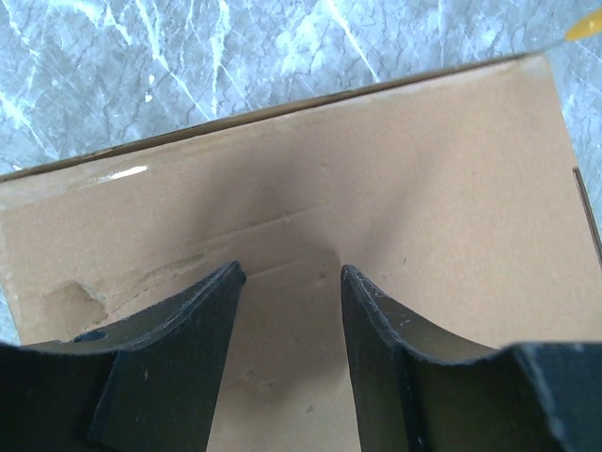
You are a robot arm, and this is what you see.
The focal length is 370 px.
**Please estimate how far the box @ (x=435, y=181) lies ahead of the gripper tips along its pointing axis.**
The box @ (x=435, y=181): 0.045 m.

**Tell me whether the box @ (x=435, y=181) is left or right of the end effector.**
Right for the box @ (x=435, y=181).

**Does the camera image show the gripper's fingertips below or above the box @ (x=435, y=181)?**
The gripper's fingertips appear below the box @ (x=435, y=181) in the camera image.

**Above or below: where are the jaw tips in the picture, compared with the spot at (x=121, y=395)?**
In the picture, the jaw tips are above the spot at (x=121, y=395).

